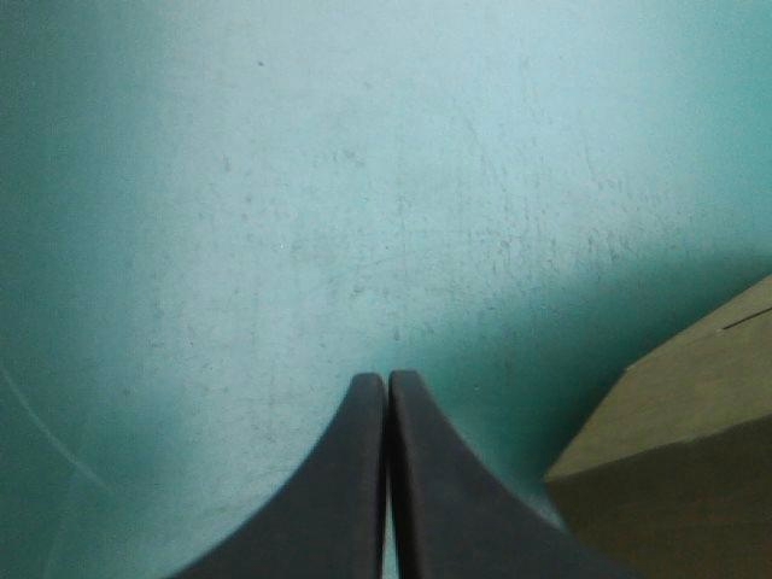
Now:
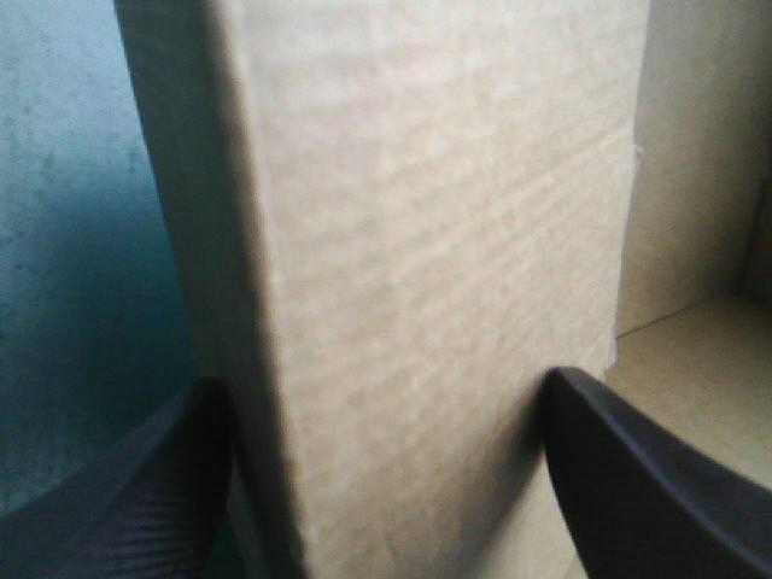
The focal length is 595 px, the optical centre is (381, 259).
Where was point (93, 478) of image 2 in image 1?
on the gripper
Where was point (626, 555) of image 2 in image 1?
on the gripper
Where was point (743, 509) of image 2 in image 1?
on the gripper
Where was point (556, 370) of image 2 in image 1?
on the gripper
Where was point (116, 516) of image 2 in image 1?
on the gripper
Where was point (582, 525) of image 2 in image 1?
on the gripper
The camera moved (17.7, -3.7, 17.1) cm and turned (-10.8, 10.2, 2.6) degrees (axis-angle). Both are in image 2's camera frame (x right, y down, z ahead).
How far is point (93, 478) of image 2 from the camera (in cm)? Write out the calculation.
Same point in image 1: it moves with the camera, so can't triangulate
Estimated depth ≈ 8.1 cm
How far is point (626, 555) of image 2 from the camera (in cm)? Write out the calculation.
Same point in image 1: it moves with the camera, so can't triangulate
Estimated depth ≈ 8.6 cm
